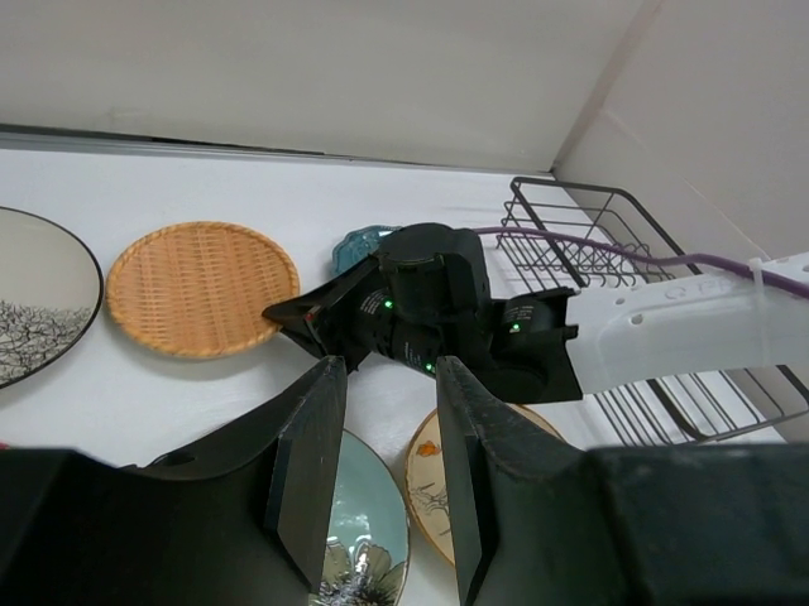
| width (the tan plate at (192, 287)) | 0.175 metres |
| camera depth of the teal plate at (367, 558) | 0.387 metres |
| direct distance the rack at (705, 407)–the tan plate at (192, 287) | 0.681 metres |
